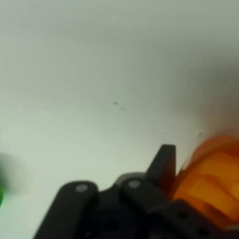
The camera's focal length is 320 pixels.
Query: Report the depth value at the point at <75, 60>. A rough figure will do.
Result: about 22cm
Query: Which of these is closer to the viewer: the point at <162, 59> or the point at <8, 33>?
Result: the point at <162, 59>
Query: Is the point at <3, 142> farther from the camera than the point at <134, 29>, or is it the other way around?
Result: the point at <3, 142>
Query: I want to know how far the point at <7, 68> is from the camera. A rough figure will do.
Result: about 24cm
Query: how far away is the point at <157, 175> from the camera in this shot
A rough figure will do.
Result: about 12cm
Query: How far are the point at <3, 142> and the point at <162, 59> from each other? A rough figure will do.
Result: about 14cm
